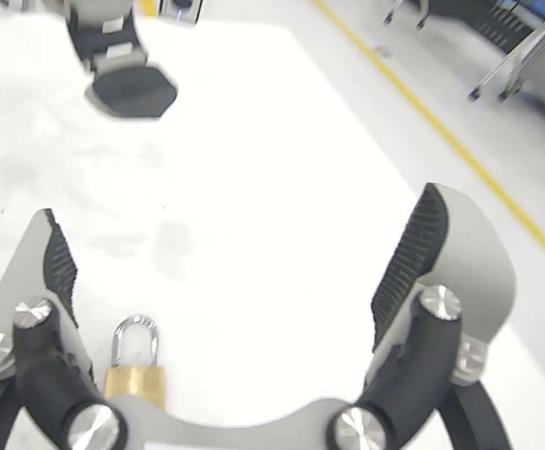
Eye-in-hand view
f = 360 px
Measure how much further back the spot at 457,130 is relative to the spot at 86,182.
1.89 m
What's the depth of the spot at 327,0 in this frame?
3.00 m
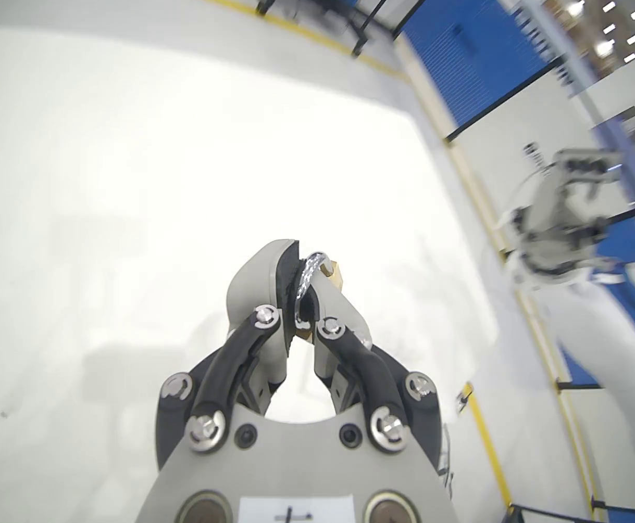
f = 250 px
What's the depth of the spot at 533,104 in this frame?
2.19 m
